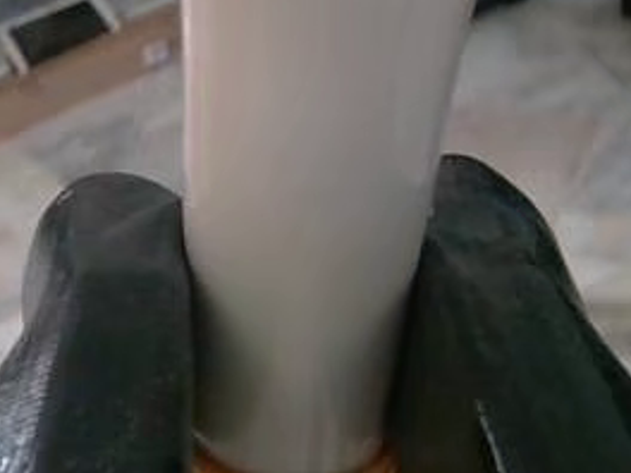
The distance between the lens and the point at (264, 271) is 7.7 centimetres.
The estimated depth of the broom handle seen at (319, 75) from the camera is 6.6 centimetres.
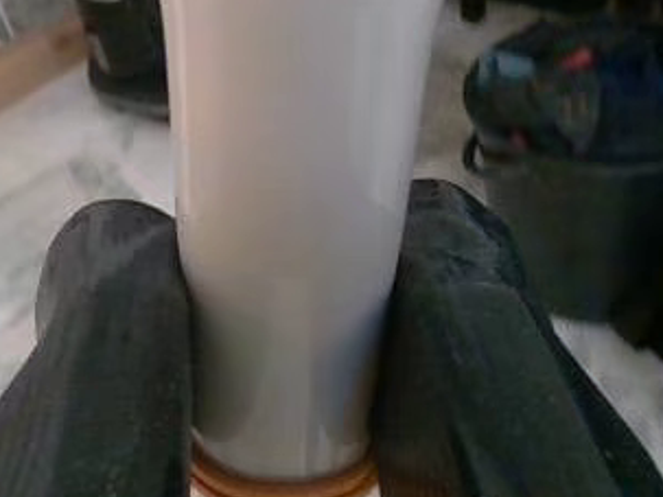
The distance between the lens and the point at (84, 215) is 9.0 centimetres.
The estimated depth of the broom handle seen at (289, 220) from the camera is 7.3 centimetres.
